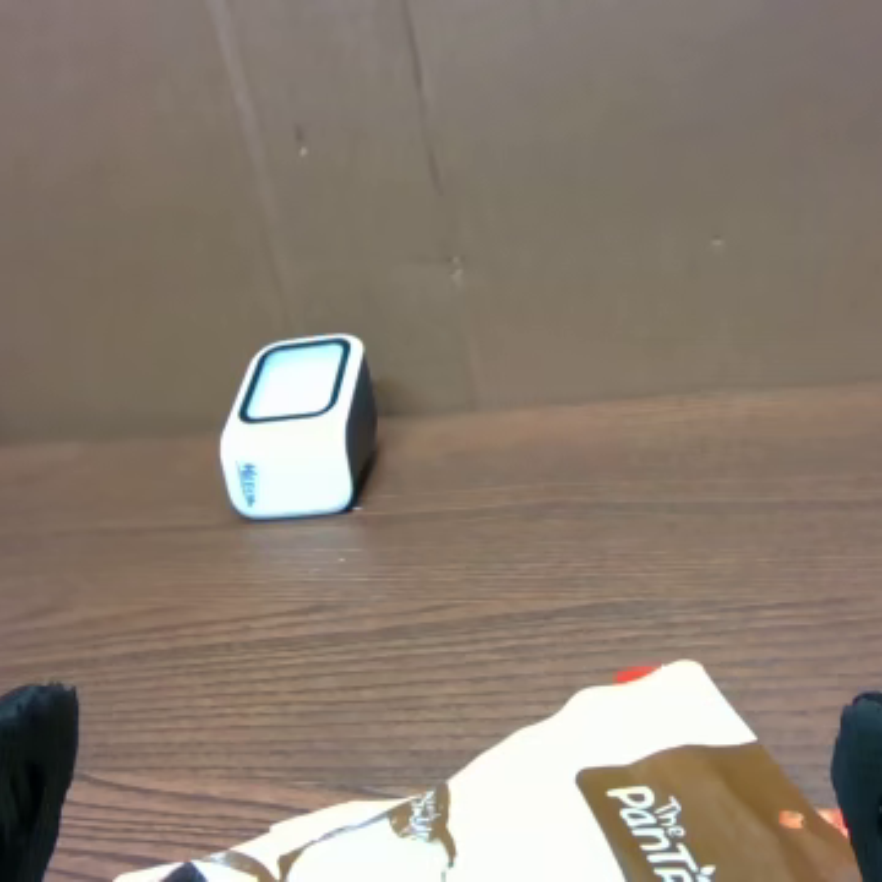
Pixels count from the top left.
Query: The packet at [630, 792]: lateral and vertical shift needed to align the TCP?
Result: 5.1 centimeters right, then 12.5 centimeters down
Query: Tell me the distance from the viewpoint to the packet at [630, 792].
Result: 23.9 centimeters
